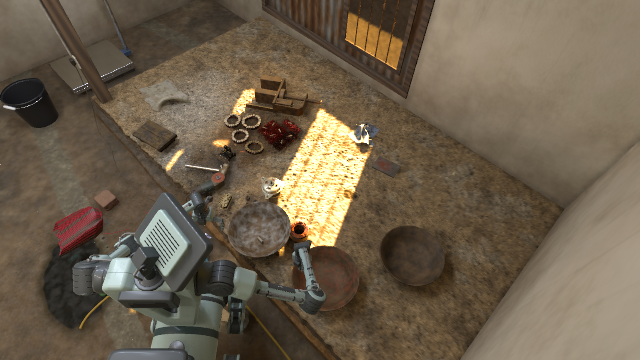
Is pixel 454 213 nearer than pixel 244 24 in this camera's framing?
Yes

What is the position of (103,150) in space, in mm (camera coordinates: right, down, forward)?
(-1548, -211, 2654)

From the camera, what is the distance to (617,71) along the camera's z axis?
1.693 metres

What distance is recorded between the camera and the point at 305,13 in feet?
9.926

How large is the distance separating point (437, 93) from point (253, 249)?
61.83 inches

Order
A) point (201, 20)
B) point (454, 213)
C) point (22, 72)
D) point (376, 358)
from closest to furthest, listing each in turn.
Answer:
point (376, 358), point (454, 213), point (22, 72), point (201, 20)

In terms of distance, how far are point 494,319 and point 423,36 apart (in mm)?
1652

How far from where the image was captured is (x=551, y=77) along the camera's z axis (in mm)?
1913

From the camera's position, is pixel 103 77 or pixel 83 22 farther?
pixel 83 22

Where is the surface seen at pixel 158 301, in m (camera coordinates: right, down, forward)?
(-0.493, 0.371, 1.134)

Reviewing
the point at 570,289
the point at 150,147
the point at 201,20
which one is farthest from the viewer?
the point at 201,20

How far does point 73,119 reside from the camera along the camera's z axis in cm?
282.0

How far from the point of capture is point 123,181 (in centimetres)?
250.4

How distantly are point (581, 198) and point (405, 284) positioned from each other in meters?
1.088

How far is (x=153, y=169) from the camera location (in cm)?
248.7

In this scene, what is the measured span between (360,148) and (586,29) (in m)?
1.348

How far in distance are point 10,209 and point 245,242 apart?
1.569 m

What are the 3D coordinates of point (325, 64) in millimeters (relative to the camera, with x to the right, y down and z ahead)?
(45, -951, 3057)

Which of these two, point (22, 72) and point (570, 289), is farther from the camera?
point (22, 72)

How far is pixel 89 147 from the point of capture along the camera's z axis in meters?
2.666

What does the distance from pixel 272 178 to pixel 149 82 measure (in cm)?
139.8

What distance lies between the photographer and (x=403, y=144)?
2570 millimetres

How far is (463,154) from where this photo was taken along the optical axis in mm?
2536
